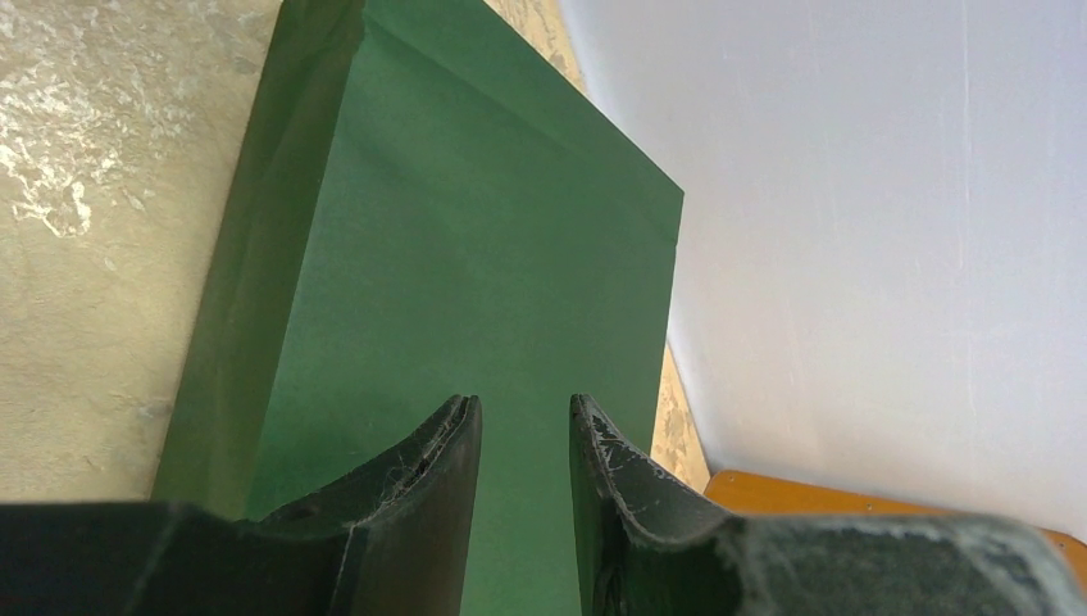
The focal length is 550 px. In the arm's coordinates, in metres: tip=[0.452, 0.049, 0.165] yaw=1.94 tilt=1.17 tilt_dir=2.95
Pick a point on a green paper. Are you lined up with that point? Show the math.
Green paper: at (477, 282)
Where the gripper would land if lowered vertically: (379, 389)
Gap right in the image ≈ 0.042 m
Gap up in the image ≈ 0.039 m
Image right, in the arm's axes = (cos(yaw), sin(yaw)) = (cos(1.94), sin(1.94)) = (-0.361, 0.933)
Image up, in the arm's axes = (-sin(yaw), cos(yaw)) = (-0.933, -0.361)
Move = gap right × image right + gap up × image up = 0.042 × (-0.361, 0.933) + 0.039 × (-0.933, -0.361) = (-0.052, 0.025) m
Target = tip + move = (0.452, 0.049) + (-0.052, 0.025) = (0.400, 0.074) m
Length of the move = √((-0.052)² + 0.025²) = 0.058 m
Lined up (within 0.02 m)? 0.058 ≥ 0.02, so no
